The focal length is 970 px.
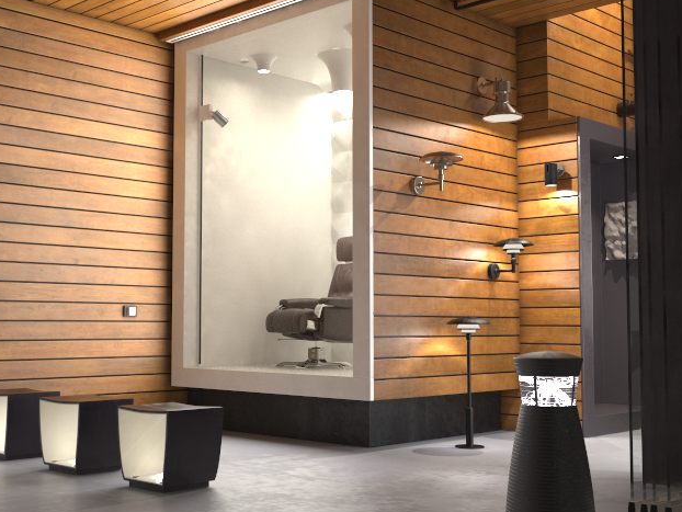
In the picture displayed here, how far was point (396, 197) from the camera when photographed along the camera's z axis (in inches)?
251

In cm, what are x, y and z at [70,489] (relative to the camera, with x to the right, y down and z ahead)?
(-131, 113, 463)

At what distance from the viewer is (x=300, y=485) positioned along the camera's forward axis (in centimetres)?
484

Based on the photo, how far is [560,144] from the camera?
7.24m

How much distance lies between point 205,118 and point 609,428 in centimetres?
383

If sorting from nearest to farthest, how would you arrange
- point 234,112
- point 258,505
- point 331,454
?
1. point 258,505
2. point 331,454
3. point 234,112

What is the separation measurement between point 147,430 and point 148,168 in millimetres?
3004

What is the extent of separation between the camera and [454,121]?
6.90 meters

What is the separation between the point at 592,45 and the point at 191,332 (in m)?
3.91

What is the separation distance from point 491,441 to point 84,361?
2.93 metres

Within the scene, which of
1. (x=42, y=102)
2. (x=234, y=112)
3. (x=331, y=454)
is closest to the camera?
(x=331, y=454)

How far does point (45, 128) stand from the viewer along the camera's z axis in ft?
22.2

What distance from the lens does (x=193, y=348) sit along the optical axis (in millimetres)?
7427

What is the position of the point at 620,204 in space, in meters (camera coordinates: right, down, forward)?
(2.32, -0.43, 8.25)

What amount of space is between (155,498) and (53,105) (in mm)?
3452

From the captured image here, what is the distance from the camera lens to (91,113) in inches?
278

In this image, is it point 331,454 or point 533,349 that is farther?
point 533,349

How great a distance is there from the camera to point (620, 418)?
7394 millimetres

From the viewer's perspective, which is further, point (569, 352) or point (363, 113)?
point (569, 352)

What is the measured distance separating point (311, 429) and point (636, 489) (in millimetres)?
3141

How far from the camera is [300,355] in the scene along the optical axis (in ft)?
27.2

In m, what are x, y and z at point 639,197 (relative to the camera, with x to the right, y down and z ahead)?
(1.16, -0.23, 3.87)

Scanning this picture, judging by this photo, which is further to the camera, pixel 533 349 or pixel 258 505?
pixel 533 349
